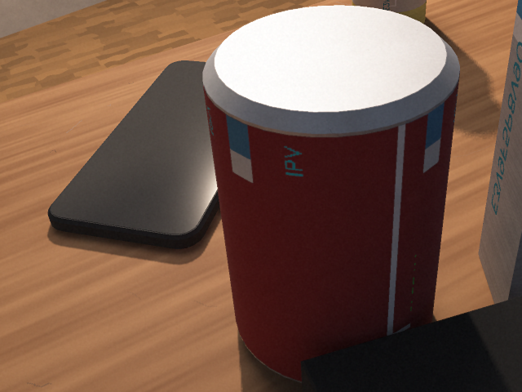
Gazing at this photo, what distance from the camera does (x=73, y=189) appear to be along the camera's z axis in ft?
1.09

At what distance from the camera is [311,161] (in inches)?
7.14

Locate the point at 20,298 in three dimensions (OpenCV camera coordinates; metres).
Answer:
(-0.099, 0.042, 0.289)

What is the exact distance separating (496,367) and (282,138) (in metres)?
0.10

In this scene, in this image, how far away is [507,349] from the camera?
214 mm

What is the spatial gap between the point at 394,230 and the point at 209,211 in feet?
0.42

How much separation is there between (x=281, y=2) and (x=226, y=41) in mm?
2458

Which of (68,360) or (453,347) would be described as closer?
(453,347)

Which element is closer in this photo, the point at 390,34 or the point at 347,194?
the point at 347,194

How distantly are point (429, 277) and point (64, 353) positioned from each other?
5.40 inches

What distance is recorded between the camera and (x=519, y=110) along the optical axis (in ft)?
0.74

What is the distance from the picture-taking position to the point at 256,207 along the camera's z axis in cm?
20.0

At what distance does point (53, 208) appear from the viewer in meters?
0.32

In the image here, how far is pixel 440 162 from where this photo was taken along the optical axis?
19.9 cm

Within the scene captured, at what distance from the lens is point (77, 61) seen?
2.32 metres

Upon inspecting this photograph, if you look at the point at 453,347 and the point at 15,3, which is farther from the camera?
the point at 15,3

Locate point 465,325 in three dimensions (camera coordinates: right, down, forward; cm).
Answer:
(6.5, 4.1, 22.3)

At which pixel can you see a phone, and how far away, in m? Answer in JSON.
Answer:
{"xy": [149, 171], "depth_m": 0.339}
